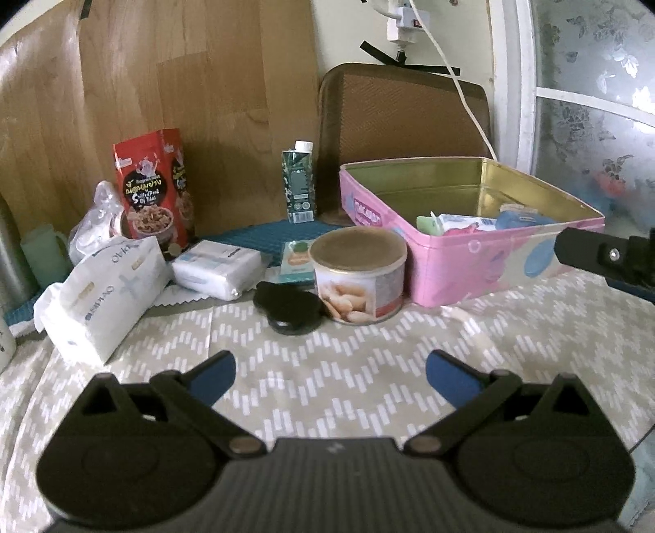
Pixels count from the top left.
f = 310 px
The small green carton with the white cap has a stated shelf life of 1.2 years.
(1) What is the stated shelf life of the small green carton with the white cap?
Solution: The stated shelf life of the carton is 1.2 years.
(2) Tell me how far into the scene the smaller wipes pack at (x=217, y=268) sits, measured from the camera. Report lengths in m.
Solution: 0.283 m
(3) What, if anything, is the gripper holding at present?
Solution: The gripper is not holding anything; its jaws are open and empty.
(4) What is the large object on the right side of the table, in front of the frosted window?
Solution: It is an open pink rectangular tin with a gold-coloured interior.
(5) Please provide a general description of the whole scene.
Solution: The photo shows a table covered with a patterned grey-beige and white cloth, on which various packets and containers stand. Among them are a red food pouch, white soft packs, a small green carton, a round tin and a pink box. A wood-patterned surface, a brown panel and a frosted window are behind them, and a black gripper occupies the foreground.
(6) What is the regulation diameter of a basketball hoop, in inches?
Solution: A regulation basketball hoop has an inside diameter of 18 inches.
